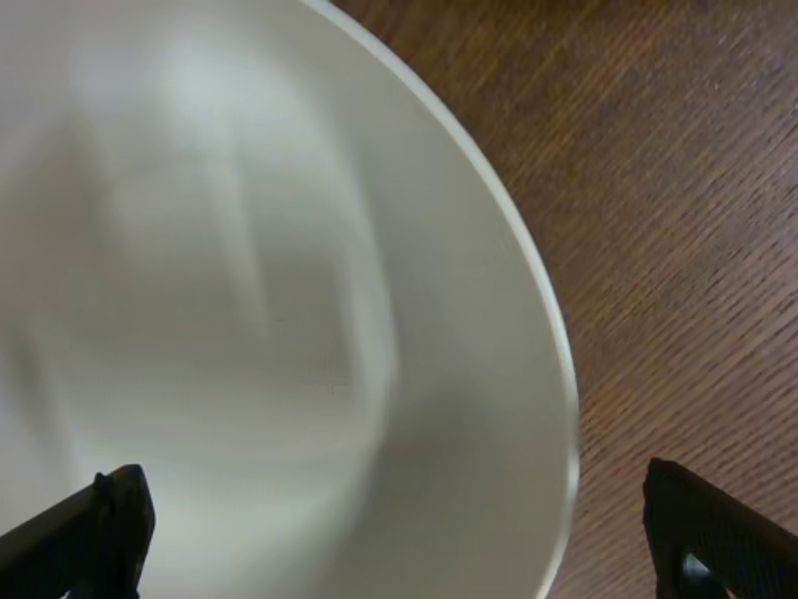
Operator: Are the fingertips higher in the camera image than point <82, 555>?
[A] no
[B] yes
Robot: [B] yes
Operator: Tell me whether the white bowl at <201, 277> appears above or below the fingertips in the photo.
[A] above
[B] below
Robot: [A] above
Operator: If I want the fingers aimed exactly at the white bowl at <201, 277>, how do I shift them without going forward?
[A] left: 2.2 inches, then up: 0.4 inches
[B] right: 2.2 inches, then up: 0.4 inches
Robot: [A] left: 2.2 inches, then up: 0.4 inches
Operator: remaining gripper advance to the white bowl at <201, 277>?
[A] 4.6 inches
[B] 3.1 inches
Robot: [B] 3.1 inches
